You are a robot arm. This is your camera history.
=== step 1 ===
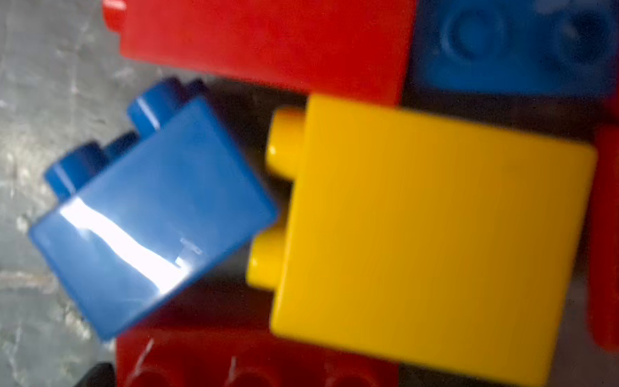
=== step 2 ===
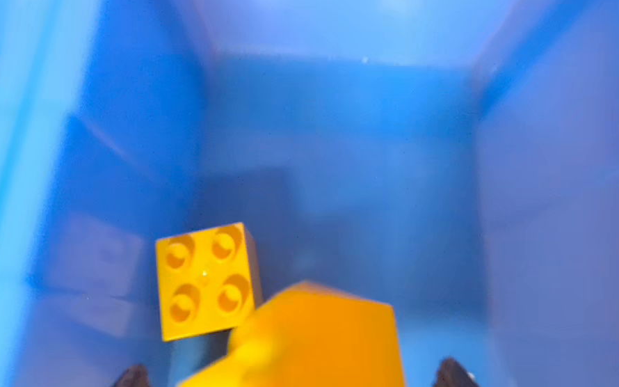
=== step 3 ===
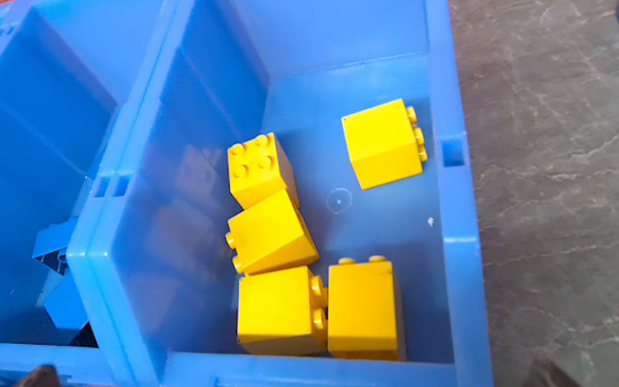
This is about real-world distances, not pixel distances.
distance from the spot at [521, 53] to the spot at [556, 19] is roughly 0.036m
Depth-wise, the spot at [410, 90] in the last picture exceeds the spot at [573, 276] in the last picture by 0.078m.
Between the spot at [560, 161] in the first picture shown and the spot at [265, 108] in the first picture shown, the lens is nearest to the spot at [560, 161] in the first picture shown.
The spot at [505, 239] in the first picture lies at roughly 0.066m from the camera.
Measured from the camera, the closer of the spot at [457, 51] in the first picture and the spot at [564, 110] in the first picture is the spot at [457, 51] in the first picture.
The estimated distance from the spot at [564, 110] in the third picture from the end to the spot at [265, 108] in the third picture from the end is 0.059m.
